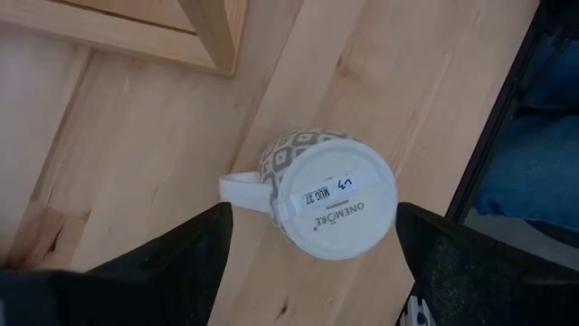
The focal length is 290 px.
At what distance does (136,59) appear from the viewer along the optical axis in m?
0.229

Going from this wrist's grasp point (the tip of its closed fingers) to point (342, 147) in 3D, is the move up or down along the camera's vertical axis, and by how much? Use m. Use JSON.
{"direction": "up", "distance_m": 0.029}

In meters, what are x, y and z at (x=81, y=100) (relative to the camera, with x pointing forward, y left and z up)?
(0.228, 0.165, 0.052)

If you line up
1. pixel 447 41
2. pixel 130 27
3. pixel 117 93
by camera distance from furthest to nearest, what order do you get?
pixel 447 41, pixel 117 93, pixel 130 27

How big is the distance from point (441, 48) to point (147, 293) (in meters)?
0.289

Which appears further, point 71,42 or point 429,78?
point 429,78

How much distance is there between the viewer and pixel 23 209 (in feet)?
0.752

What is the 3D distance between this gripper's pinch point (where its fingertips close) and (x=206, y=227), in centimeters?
4.4

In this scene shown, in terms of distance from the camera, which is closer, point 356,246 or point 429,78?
point 356,246

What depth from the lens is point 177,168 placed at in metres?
0.241

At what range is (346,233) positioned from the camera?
6.16 inches

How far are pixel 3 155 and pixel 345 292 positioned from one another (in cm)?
30.2

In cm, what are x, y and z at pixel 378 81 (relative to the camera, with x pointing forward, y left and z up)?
(25.4, -7.6, 7.3)

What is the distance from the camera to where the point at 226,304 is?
25.5cm

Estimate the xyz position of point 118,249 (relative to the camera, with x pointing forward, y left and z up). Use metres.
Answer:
(0.241, 0.144, -0.069)

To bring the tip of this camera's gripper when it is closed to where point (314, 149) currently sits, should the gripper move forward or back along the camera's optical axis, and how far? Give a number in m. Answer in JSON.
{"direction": "forward", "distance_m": 0.038}

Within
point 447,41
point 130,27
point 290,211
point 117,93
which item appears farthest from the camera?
point 447,41

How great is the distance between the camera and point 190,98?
0.237 meters

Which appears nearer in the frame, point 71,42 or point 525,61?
point 71,42

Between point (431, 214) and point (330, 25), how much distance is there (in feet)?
0.667

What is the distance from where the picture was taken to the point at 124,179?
0.236 m

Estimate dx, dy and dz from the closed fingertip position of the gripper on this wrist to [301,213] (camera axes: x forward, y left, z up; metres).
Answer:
(0.042, 0.005, -0.005)

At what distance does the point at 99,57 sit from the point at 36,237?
152 mm

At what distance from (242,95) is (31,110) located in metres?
0.162

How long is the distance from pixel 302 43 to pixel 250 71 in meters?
0.049

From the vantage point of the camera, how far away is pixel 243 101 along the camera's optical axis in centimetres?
24.3

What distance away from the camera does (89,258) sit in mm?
238
